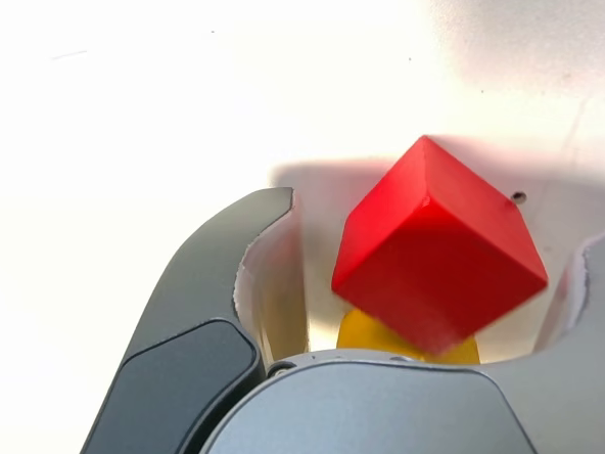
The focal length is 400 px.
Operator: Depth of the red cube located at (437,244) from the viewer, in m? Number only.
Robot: 0.098
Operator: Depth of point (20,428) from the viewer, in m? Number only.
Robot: 0.332
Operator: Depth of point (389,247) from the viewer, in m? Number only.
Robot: 0.101
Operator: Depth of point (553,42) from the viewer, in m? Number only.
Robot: 0.100
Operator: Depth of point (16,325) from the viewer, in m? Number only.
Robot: 0.233
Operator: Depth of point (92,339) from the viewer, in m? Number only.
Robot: 0.224
